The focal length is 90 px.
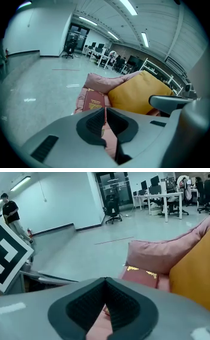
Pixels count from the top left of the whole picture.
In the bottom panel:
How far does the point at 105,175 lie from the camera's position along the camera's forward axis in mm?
3516

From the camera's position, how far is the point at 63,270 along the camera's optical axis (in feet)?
4.985

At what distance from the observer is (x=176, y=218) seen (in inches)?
80.82

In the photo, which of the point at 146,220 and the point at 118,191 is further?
the point at 118,191

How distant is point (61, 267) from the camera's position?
5.255 ft

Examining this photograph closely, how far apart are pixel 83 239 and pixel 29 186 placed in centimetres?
347.6

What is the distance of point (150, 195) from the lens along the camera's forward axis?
218.5 cm

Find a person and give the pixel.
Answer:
(10,217)

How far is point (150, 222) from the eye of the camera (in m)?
2.308

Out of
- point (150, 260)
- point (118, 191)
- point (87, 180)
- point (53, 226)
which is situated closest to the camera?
point (150, 260)

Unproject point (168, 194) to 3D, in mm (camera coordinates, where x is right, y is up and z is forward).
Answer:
(1578, 1411, 1561)

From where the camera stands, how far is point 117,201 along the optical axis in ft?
8.399

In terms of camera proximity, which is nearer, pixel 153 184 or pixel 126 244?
pixel 126 244

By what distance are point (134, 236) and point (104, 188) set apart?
377.9 centimetres

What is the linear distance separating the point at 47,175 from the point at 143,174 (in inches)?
181.47

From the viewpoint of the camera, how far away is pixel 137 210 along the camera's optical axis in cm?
395.6

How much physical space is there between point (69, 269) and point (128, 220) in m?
2.460

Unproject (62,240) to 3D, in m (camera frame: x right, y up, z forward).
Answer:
(-1.223, 0.420, 2.455)
